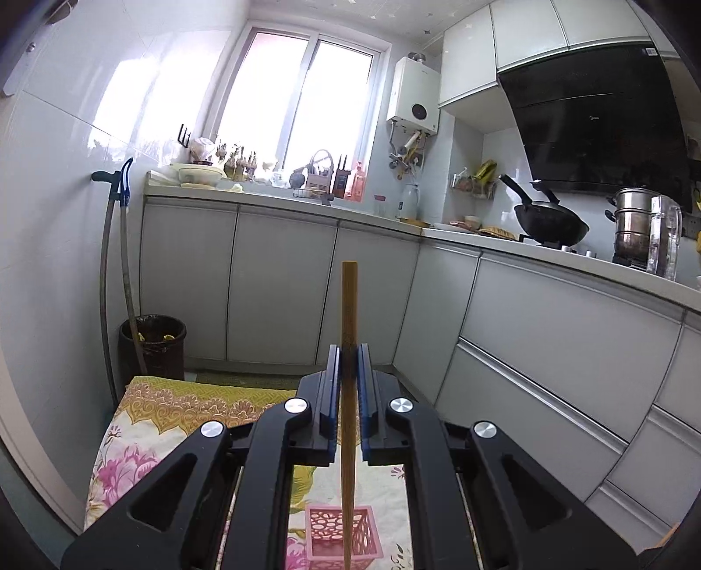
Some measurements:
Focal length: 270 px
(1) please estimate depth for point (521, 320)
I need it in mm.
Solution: I'd say 686 millimeters.
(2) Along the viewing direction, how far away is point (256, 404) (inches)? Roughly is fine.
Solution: Around 20 inches.
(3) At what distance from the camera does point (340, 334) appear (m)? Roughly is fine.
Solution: It's roughly 1.20 meters from the lens.
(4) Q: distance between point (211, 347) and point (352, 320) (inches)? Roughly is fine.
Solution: They're about 43 inches apart.
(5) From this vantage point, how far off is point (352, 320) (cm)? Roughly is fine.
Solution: Somewhere near 12 centimeters.
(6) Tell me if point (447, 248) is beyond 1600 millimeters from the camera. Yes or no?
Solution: No
